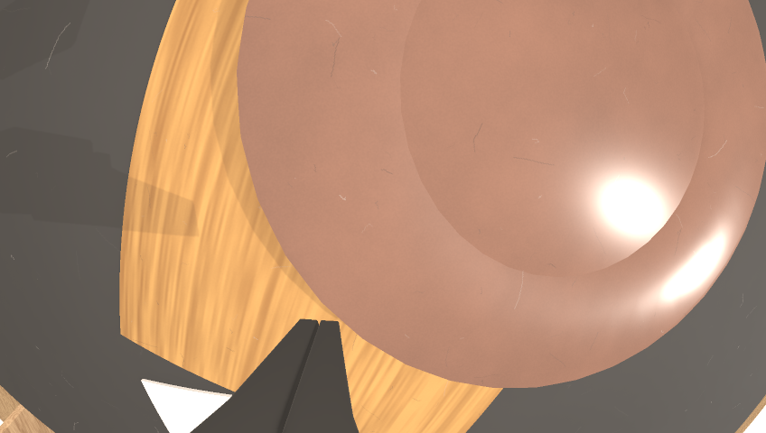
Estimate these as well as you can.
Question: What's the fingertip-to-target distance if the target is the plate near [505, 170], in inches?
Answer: The fingertips are 3.5 in from the plate near [505, 170].

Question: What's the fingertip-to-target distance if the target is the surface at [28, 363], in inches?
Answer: The fingertips are 13.3 in from the surface at [28, 363].

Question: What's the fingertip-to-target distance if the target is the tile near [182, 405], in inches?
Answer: The fingertips are 6.5 in from the tile near [182, 405].

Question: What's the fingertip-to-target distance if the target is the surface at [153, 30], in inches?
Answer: The fingertips are 5.6 in from the surface at [153, 30].

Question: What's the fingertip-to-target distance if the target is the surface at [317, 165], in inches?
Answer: The fingertips are 2.3 in from the surface at [317, 165].

